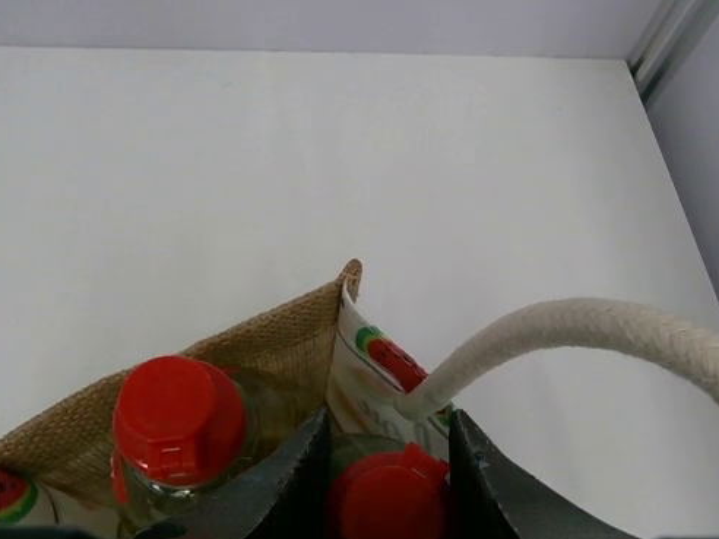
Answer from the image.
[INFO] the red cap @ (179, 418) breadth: 0.03 m
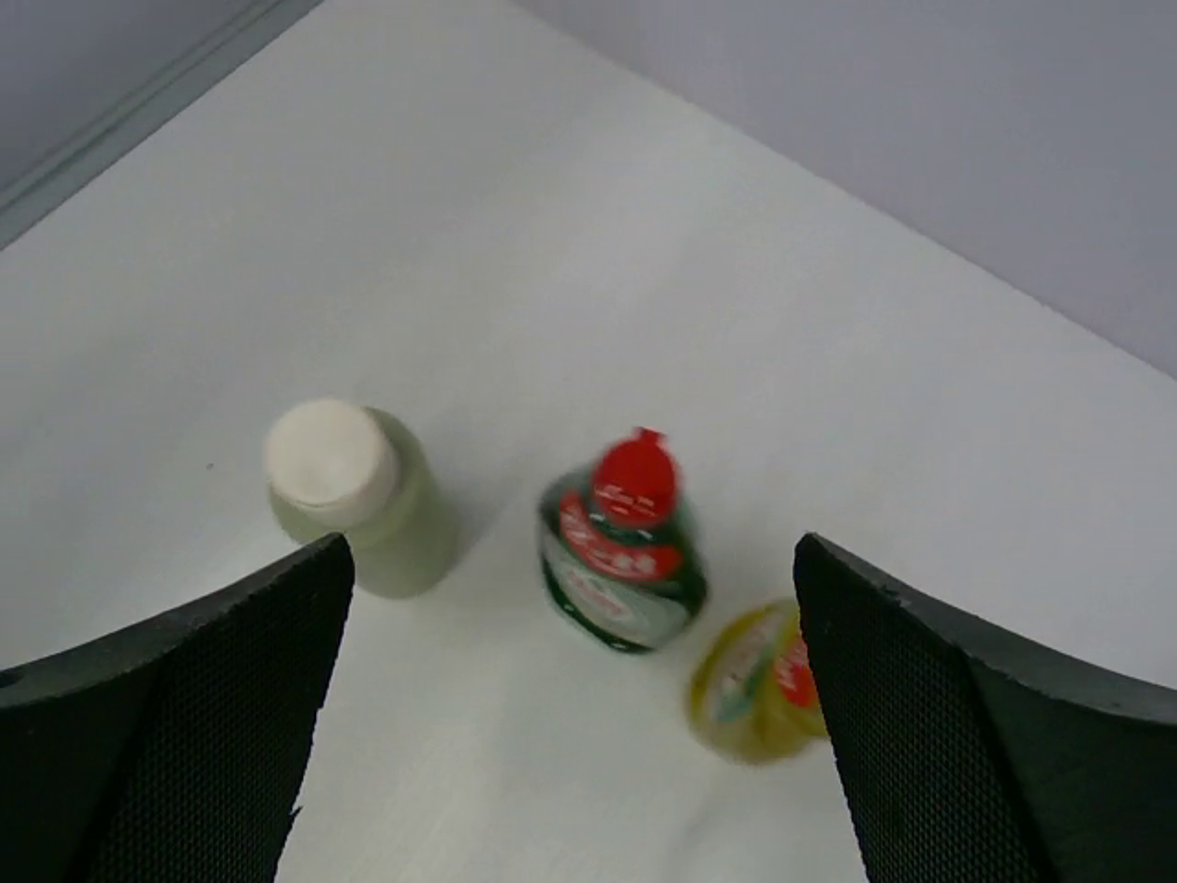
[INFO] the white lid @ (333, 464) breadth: 0.05 m
